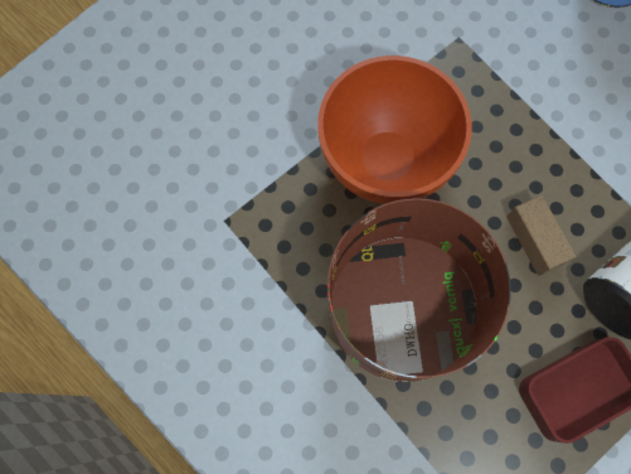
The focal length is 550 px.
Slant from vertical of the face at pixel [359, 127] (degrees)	52
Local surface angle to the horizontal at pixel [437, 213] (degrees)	89
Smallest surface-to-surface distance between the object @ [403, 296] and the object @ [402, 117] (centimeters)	1.4
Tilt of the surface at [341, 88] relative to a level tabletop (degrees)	81
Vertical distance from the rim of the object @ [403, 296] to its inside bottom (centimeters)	8.8
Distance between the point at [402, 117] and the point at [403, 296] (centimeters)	16.6
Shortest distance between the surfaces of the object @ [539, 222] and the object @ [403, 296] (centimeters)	5.7
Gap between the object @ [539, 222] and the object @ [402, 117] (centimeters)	6.1
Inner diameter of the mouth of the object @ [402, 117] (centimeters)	11.7
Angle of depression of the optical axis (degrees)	72
